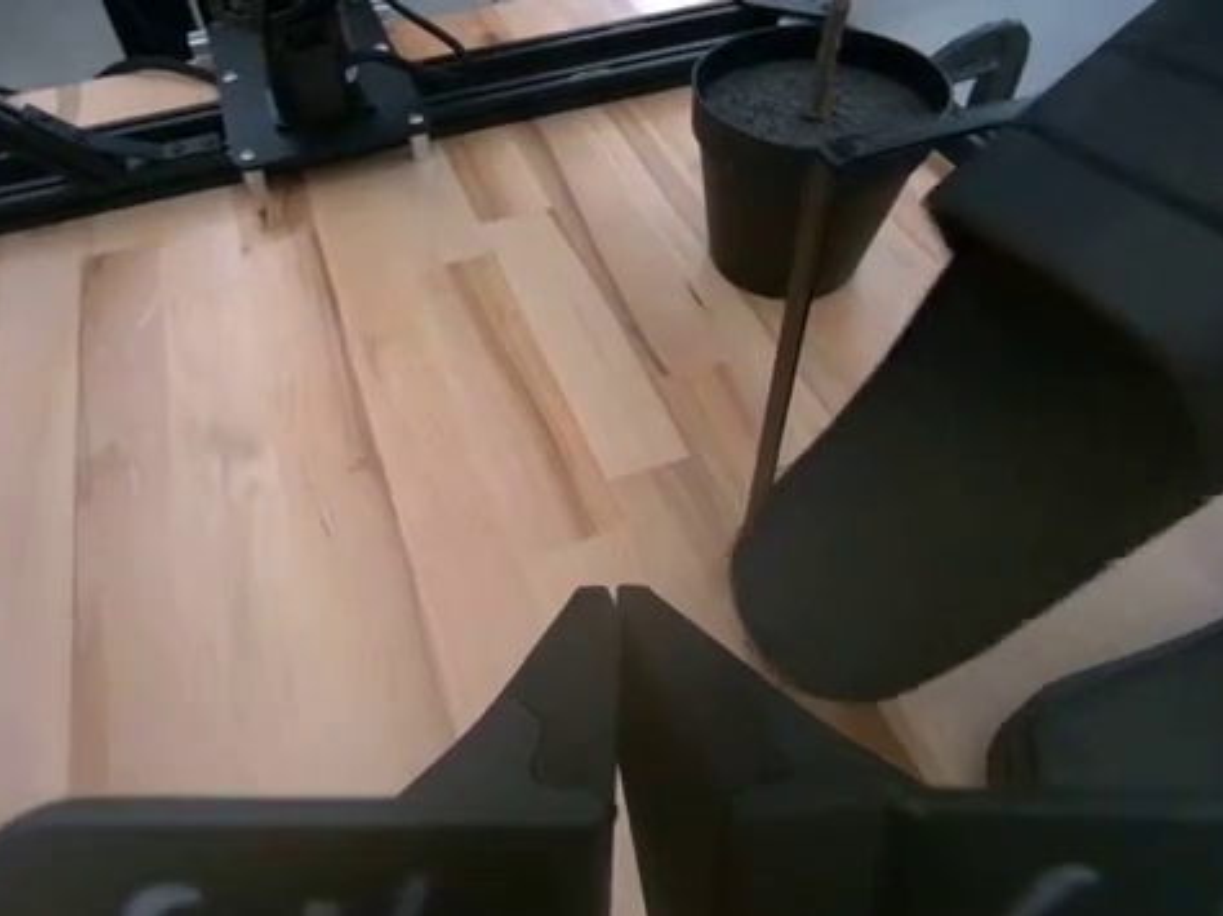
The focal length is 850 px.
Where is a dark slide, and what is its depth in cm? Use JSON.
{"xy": [1133, 349], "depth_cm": 18.1}
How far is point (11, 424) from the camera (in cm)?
41.4
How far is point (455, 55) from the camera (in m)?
0.590
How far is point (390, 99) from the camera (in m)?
0.545
